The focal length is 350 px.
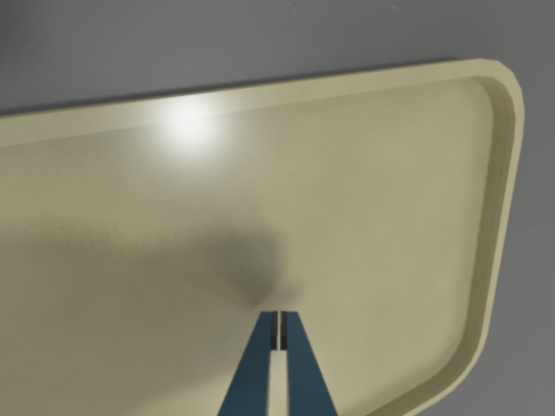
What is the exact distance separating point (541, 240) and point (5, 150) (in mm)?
263

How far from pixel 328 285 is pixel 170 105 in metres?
0.09

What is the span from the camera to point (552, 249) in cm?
22.0

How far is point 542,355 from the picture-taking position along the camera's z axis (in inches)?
10.49

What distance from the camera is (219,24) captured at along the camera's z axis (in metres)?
0.10

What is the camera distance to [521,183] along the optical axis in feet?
0.60

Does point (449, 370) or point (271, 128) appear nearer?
point (271, 128)

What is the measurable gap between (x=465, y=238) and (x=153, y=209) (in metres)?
0.15

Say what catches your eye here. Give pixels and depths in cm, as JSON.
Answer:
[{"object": "tray", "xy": [222, 234], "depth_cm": 11.6}]

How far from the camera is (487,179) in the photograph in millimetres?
165

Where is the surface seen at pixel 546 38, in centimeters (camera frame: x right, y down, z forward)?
(12.2, -7.7, 15.7)

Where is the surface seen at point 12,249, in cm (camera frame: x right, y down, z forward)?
(-6.9, 1.1, 9.3)

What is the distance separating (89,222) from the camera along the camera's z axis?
98mm

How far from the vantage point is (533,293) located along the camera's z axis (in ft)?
0.75

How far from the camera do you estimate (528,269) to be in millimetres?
215

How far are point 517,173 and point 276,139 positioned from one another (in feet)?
0.47
